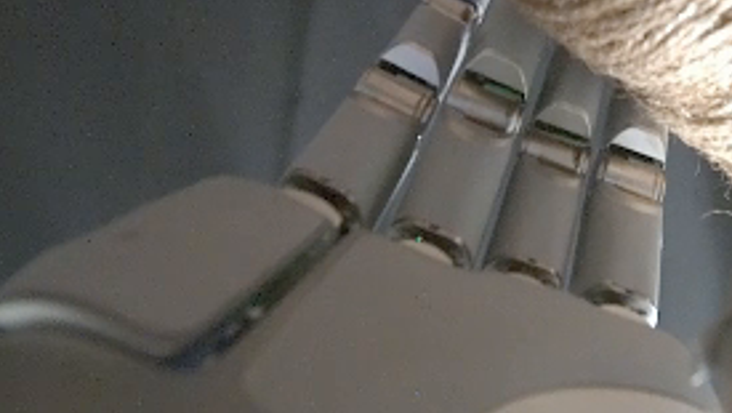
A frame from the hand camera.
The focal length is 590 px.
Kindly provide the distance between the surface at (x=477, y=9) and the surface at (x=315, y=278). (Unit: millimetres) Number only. 76
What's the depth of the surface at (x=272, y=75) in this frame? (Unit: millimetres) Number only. 484
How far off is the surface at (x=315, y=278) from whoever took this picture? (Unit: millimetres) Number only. 75
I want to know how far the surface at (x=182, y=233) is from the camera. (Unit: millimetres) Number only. 77
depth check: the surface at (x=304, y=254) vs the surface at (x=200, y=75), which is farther surface at (x=200, y=75)
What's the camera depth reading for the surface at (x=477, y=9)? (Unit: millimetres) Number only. 127
